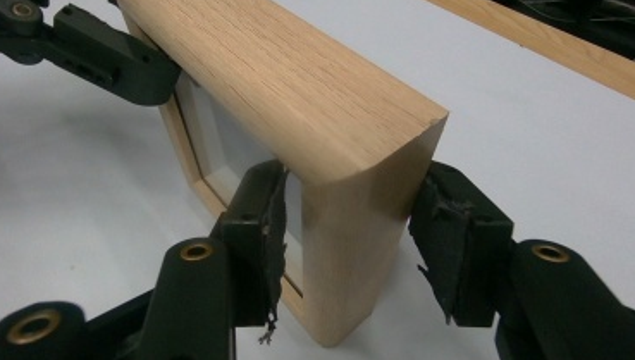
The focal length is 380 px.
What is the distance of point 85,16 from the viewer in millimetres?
120

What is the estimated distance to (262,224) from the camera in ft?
0.230

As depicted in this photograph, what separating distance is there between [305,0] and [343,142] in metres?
0.334

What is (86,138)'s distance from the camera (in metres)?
0.236

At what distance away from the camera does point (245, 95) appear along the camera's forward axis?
0.082 m

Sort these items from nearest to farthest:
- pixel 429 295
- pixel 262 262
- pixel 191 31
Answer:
pixel 262 262 → pixel 191 31 → pixel 429 295

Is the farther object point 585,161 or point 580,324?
point 585,161

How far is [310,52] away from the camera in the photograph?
8.9cm

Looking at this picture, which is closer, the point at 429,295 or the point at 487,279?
the point at 487,279

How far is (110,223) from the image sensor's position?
19.8 cm

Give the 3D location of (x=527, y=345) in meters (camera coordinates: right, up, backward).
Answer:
(0.036, -0.028, -0.065)

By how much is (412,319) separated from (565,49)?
0.325 m

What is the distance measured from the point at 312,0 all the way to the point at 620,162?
28.4cm

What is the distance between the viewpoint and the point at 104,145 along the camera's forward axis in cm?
23.3

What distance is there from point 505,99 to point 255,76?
245mm

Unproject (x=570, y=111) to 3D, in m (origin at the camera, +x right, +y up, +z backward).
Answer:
(0.180, 0.049, -0.266)

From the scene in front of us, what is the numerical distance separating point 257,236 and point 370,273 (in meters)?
0.054

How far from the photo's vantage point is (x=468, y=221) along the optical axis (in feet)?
0.240

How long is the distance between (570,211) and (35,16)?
258 millimetres

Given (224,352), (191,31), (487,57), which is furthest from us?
(487,57)

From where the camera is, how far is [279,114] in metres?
0.077

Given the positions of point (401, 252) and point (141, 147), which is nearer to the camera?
point (401, 252)

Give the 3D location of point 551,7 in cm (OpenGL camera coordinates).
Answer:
(98.3, 72.4, -156.1)
